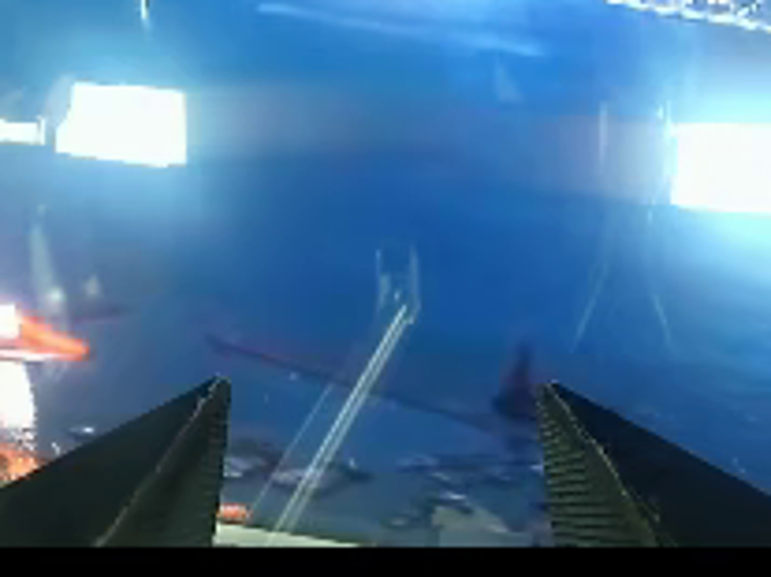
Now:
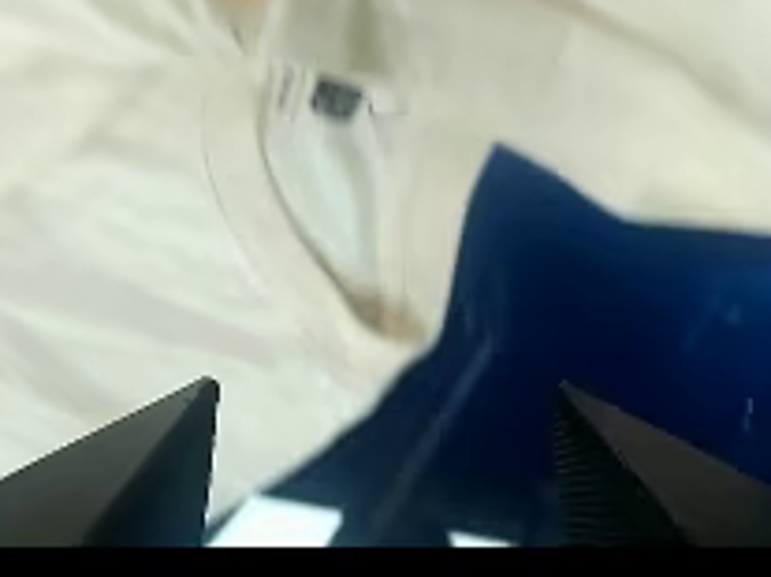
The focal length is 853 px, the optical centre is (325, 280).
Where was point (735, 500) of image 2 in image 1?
on the gripper
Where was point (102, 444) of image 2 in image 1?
on the gripper
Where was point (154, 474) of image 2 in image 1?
on the gripper
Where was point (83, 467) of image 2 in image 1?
on the gripper
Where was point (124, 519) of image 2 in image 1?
on the gripper
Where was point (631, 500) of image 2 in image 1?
on the gripper
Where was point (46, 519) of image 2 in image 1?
on the gripper
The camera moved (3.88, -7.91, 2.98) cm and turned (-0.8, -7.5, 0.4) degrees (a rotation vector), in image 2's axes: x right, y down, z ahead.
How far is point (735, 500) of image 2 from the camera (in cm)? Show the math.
Same point in image 1: it moves with the camera, so can't triangulate
Depth by eye: about 11.0 cm
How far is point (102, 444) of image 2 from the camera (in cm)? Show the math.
Same point in image 1: it moves with the camera, so can't triangulate
Depth by eye: about 13.0 cm
